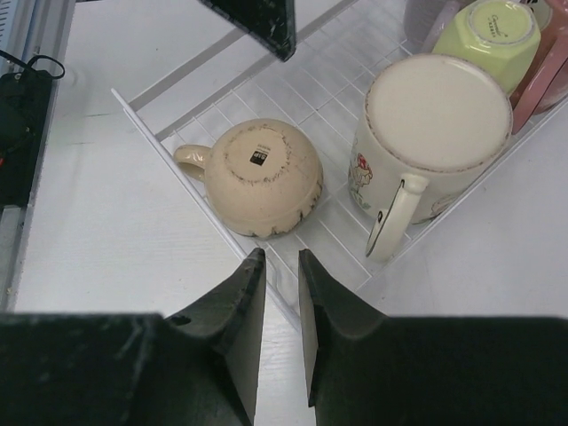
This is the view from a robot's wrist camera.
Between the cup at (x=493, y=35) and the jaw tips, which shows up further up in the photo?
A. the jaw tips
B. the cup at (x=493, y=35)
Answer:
B.
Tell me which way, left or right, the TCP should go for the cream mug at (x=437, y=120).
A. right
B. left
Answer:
A.
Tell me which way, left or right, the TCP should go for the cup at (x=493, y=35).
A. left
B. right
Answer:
B.
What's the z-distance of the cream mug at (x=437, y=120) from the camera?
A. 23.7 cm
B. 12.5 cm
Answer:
A.
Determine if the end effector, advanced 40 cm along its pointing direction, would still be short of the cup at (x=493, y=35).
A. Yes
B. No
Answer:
B.
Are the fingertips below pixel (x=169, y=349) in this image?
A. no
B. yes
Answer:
A.
